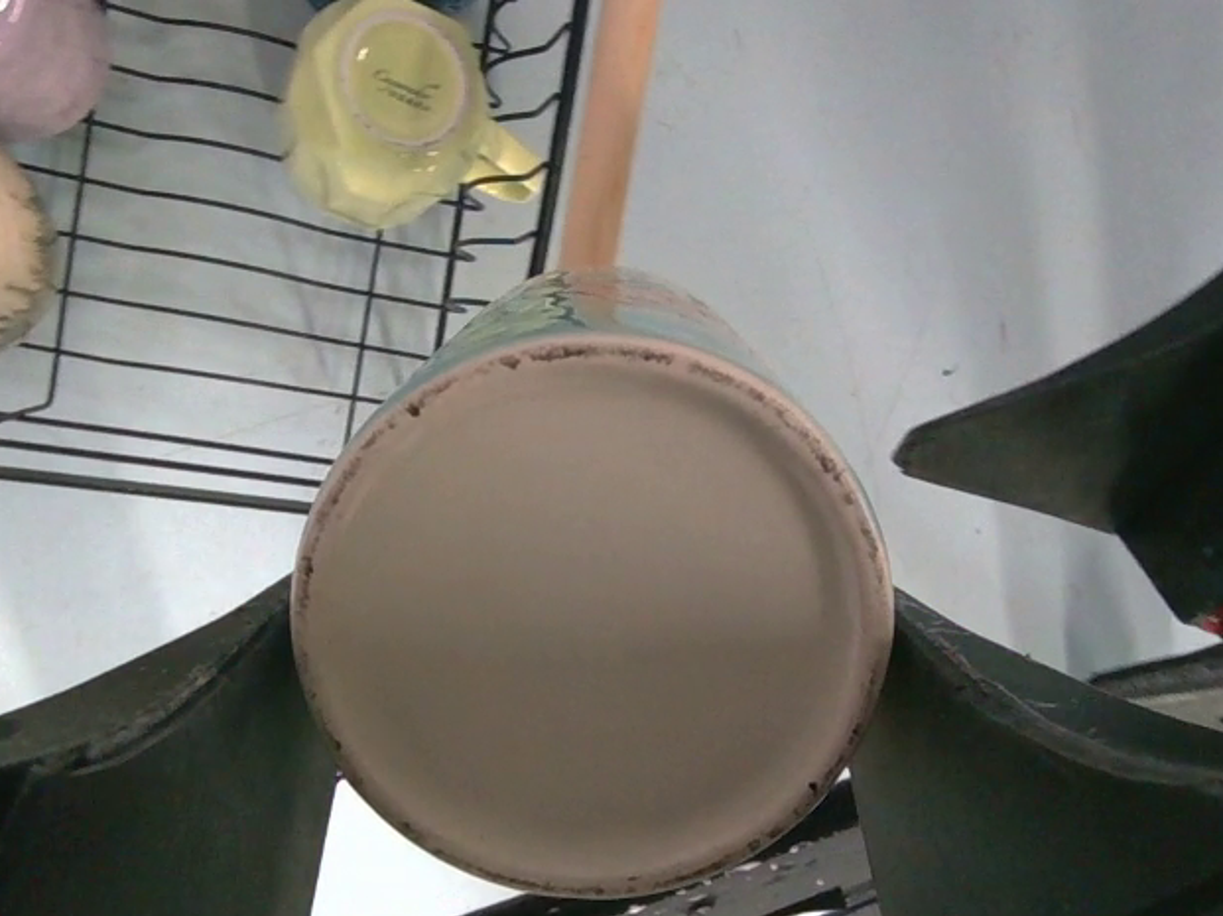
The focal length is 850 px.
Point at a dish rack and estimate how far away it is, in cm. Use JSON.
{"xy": [245, 316], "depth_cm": 42.3}
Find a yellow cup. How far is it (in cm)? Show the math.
Location: (396, 136)
Opposite edges: (284, 129), (485, 91)
Span in the image = √((485 - 284)² + (129 - 91)²) = 205 px
Physical span ≈ 8.0 cm
Depth = focal length × physical span / span in the image = 850 × 8.0 / 205 = 33.2 cm
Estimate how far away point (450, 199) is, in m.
0.43
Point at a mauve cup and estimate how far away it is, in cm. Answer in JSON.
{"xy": [2, 60], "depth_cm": 30.7}
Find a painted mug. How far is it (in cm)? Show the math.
Location: (593, 595)
Opposite edges: (389, 398), (795, 822)
Span in the image = √((795 - 389)² + (822 - 398)²) = 587 px
Physical span ≈ 7.4 cm
Depth = focal length × physical span / span in the image = 850 × 7.4 / 587 = 10.7 cm
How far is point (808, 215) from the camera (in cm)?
50.1
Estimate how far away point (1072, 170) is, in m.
0.55
